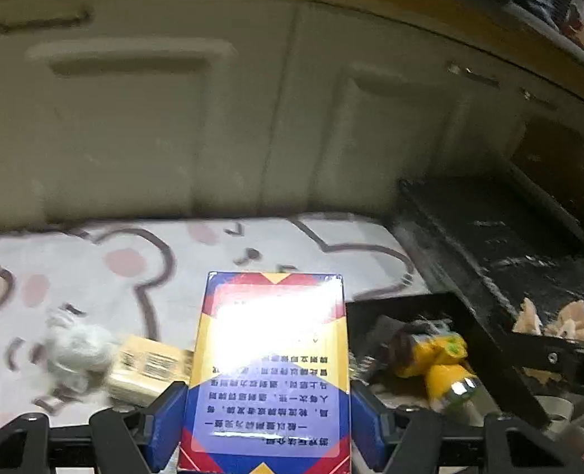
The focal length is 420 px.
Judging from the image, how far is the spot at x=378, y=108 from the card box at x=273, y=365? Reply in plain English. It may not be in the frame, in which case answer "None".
The distance is about 47.7 centimeters.
